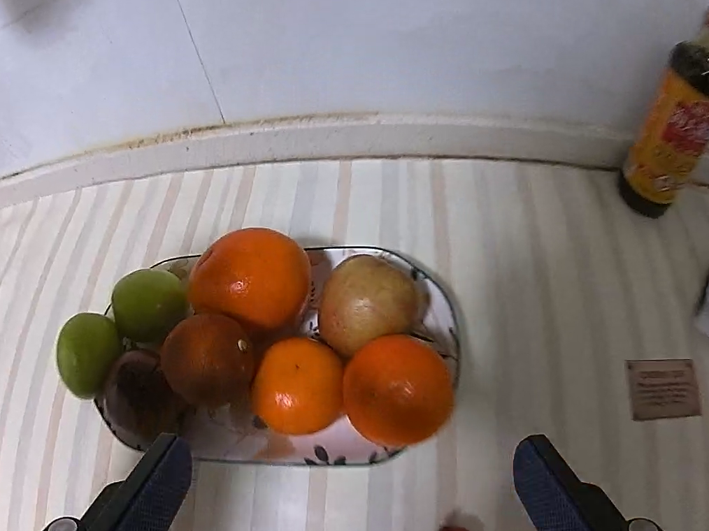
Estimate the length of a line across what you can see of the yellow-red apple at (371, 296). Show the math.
Real span ~ 6.3 cm
Edges: (319, 321), (411, 279)
Apparent span = sqrt((411 - 319)**2 + (321 - 279)**2) = 101 px
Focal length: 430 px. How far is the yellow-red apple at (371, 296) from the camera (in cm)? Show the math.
Distance = focal length * real span / apparent span = 430 * 6.3 / 101 = 26.8 cm
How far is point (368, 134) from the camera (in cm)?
37.2
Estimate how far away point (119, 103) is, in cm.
34.0
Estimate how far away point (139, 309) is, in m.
0.28
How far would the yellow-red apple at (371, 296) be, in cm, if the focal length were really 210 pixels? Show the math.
Distance = focal length * real span / apparent span = 210 * 6.3 / 101 = 13.1 cm
